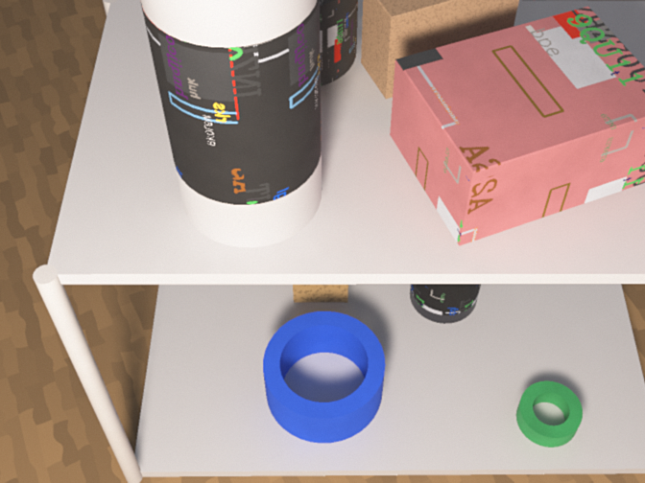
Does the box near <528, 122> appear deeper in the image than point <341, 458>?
no
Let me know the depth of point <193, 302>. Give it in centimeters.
86
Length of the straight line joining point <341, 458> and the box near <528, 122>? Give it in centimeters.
37
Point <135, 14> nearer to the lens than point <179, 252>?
no
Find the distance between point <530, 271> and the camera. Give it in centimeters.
53
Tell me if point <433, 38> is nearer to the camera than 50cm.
no
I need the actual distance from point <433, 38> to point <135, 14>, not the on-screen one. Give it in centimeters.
23
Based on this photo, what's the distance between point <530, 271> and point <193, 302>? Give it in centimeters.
42
